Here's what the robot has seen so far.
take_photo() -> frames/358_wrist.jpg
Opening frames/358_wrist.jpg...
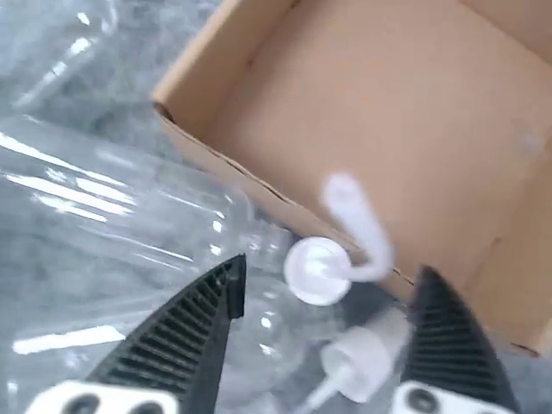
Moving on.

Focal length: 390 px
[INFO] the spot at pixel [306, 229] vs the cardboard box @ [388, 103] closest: spot at pixel [306, 229]
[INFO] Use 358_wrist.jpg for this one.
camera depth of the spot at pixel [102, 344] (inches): 6.5
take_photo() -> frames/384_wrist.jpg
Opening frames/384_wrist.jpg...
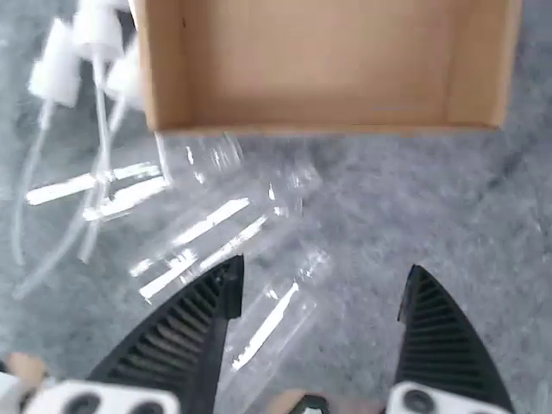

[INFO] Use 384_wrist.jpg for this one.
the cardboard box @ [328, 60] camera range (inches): 8.6
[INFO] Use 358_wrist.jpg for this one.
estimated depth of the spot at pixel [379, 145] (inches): 7.5
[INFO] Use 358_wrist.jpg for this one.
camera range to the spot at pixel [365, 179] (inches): 7.4
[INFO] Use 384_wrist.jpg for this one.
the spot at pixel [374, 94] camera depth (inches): 8.7
